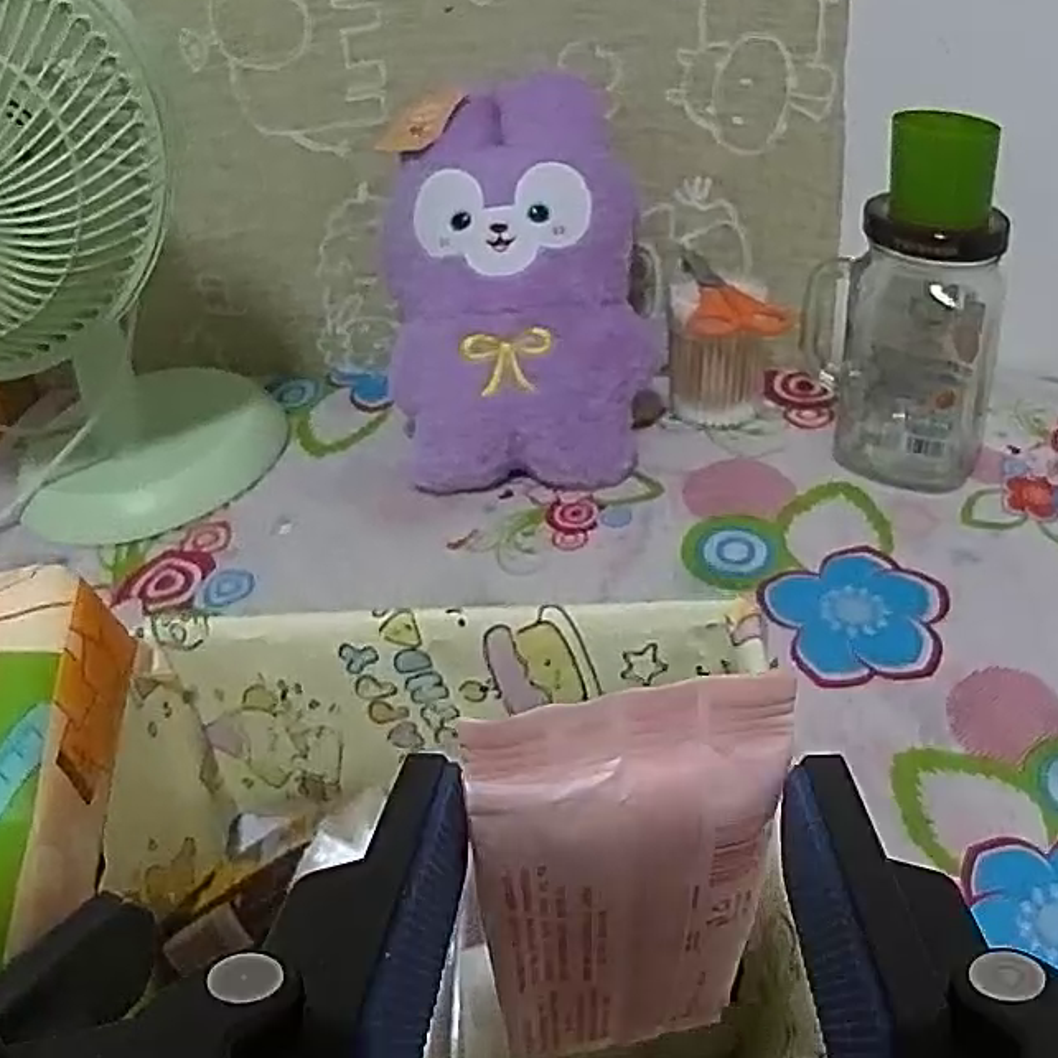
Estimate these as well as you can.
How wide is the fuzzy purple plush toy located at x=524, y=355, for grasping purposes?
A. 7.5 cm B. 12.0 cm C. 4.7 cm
B

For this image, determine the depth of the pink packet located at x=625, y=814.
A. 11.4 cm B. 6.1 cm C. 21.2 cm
A

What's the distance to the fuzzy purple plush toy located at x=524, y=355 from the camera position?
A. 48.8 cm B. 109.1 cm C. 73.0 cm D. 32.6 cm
A

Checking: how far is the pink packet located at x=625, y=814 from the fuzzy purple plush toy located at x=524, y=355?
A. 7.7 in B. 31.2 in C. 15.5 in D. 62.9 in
C

